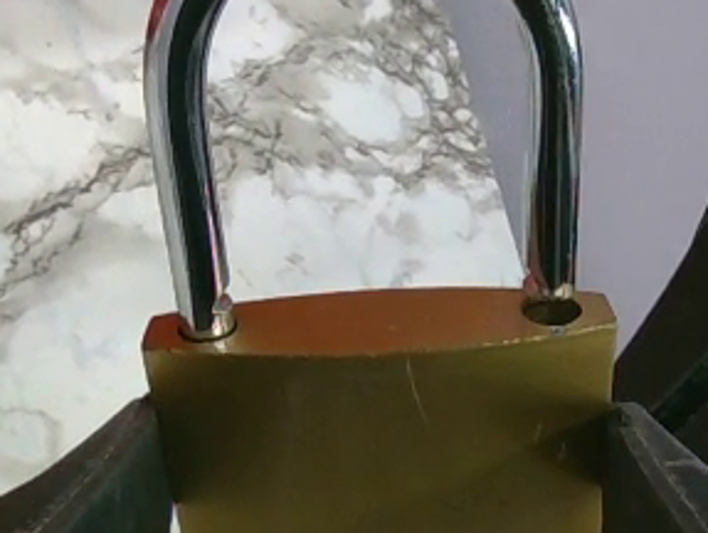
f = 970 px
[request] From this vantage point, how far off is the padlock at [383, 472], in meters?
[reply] approx. 0.137 m
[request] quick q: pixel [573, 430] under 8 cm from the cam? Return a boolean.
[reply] false
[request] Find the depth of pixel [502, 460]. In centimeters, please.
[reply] approx. 13.7 cm
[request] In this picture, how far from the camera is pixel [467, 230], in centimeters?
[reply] approx. 66.0 cm
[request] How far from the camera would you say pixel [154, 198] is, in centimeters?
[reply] approx. 44.3 cm
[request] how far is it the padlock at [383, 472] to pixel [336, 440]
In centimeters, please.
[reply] approx. 0.9 cm
